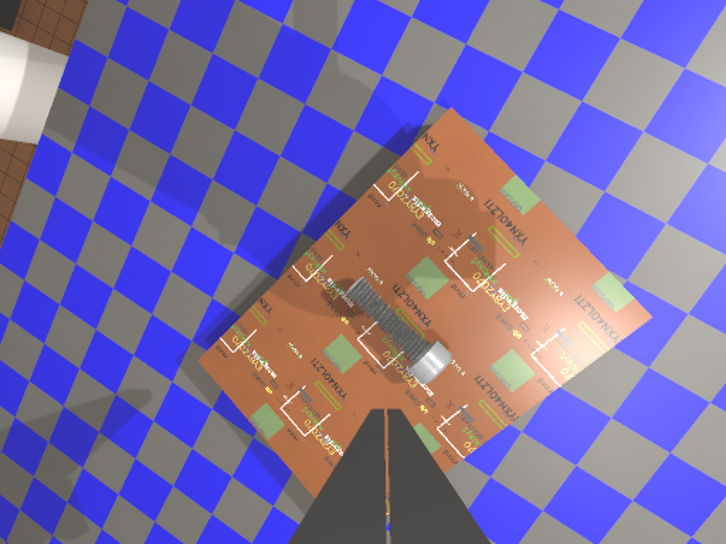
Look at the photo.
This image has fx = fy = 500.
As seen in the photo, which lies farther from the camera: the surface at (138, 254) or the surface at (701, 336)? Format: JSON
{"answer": "surface at (138, 254)"}

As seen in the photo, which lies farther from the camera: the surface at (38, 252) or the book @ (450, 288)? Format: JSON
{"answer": "surface at (38, 252)"}

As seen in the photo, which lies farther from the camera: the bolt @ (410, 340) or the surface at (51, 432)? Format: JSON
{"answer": "surface at (51, 432)"}

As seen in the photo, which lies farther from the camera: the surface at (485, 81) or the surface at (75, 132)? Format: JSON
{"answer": "surface at (75, 132)"}

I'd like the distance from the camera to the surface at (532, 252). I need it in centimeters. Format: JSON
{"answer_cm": 21.1}

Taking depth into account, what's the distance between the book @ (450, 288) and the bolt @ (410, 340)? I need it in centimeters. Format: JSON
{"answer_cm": 3.0}

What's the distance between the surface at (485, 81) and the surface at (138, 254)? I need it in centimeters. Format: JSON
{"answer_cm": 20.9}

